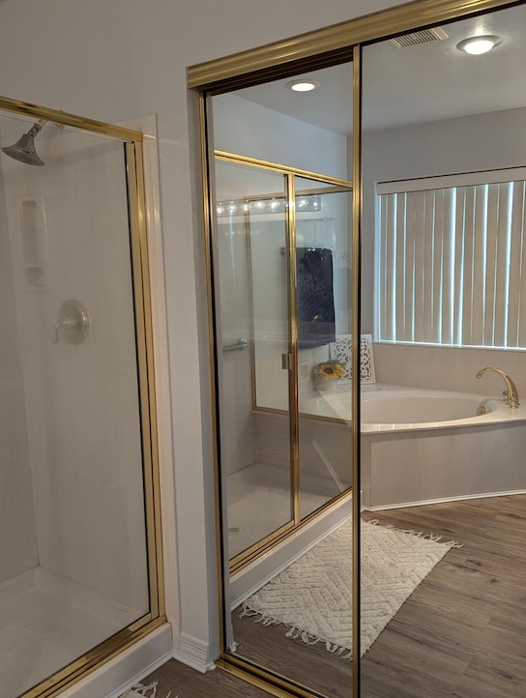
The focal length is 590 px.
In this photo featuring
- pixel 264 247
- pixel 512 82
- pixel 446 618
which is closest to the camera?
pixel 512 82

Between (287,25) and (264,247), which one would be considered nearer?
(287,25)

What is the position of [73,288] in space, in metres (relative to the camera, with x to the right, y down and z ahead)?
(-0.72, -0.23, 2.28)

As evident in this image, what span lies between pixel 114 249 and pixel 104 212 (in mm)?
140

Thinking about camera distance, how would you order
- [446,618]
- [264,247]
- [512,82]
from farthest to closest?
[264,247]
[446,618]
[512,82]

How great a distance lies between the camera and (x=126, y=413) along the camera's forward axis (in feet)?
7.63

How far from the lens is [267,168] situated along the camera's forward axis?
7.75 feet

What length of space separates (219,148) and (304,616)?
1826 mm

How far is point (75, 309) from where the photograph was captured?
7.49 ft

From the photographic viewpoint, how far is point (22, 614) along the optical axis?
7.89 ft

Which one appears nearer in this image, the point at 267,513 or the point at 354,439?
the point at 354,439

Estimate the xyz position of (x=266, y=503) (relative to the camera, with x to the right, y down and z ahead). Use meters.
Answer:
(0.01, 0.68, 2.62)

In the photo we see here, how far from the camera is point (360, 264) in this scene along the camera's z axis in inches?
73.3

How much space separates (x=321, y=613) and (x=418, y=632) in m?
0.36

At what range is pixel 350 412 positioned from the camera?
216 cm

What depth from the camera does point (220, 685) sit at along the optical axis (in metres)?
2.14

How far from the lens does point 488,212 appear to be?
195 centimetres

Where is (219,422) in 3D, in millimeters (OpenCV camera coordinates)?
(-167, 281, 2245)

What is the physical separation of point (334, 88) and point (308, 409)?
128cm

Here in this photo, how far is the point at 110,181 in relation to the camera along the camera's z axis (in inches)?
86.2

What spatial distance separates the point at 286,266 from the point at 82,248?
83cm

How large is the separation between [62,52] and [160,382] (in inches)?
52.3

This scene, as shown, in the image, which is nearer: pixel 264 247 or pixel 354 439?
pixel 354 439
